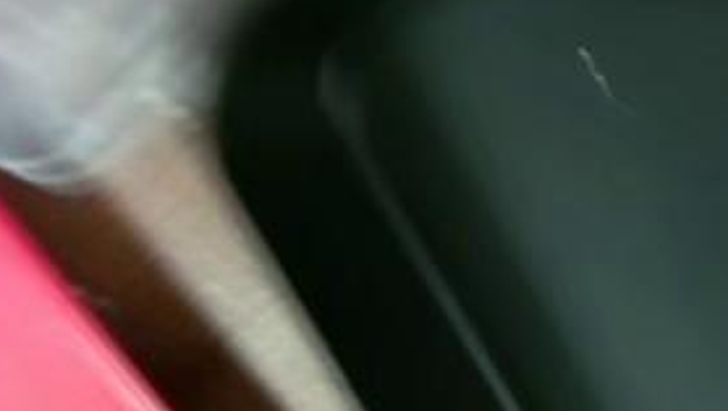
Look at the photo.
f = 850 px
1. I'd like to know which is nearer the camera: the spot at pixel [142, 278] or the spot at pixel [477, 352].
The spot at pixel [477, 352].
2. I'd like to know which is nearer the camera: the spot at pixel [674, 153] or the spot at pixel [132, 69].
The spot at pixel [674, 153].
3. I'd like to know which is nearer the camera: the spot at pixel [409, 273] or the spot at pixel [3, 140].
The spot at pixel [409, 273].
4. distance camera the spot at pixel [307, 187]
20 cm.
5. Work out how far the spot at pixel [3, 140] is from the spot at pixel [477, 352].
12 cm.
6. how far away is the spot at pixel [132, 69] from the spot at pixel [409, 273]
8 cm.
